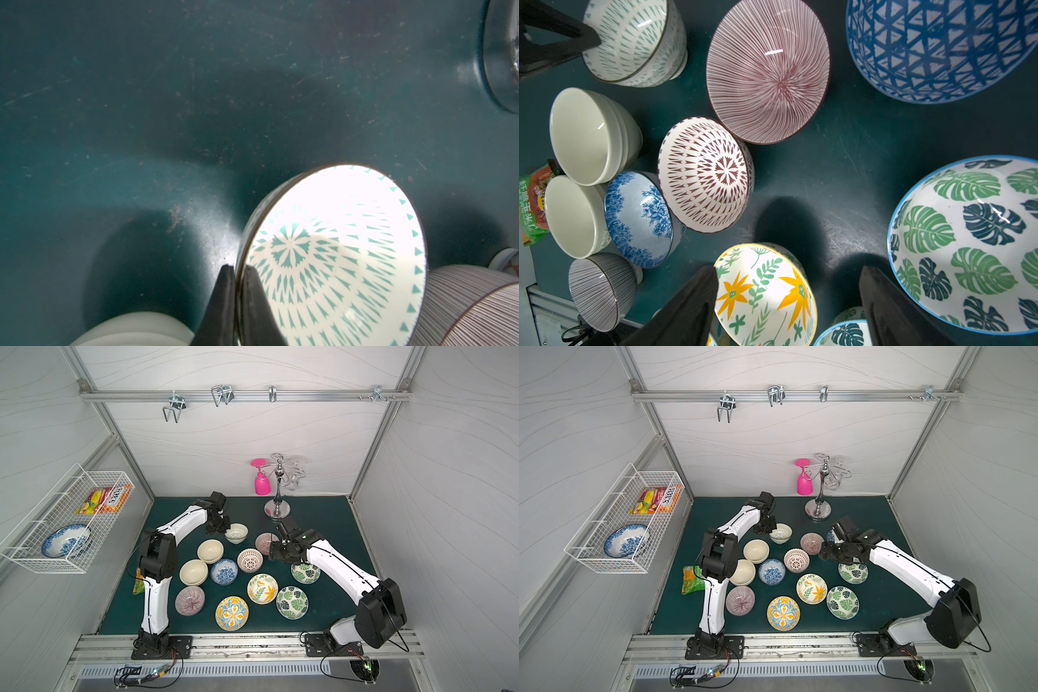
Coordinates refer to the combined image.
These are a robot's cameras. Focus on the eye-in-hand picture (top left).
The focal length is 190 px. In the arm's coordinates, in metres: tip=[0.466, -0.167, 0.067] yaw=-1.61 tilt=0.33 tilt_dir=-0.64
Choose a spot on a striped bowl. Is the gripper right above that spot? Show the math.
Striped bowl: pixel (459, 305)
Where the gripper would land: (226, 226)
Error right in the image ≈ 0.162 m
Error up in the image ≈ -0.051 m
Image right, in the arm's axes = (cos(yaw), sin(yaw)) = (cos(-1.61), sin(-1.61)) = (-0.039, -0.999)
Image up, in the arm's axes = (-sin(yaw), cos(yaw)) = (0.999, -0.039)
Move = error right * image right + error up * image up = 0.162 * (-0.039, -0.999) + (-0.051) * (0.999, -0.039) = (-0.057, -0.160) m
Goal = tip + move = (0.466, -0.167) + (-0.057, -0.160) = (0.409, -0.327) m
Distance to move = sqrt((-0.057)^2 + (-0.160)^2) = 0.170 m
Lined up (within 0.02 m)? 0.170 >= 0.02, so no
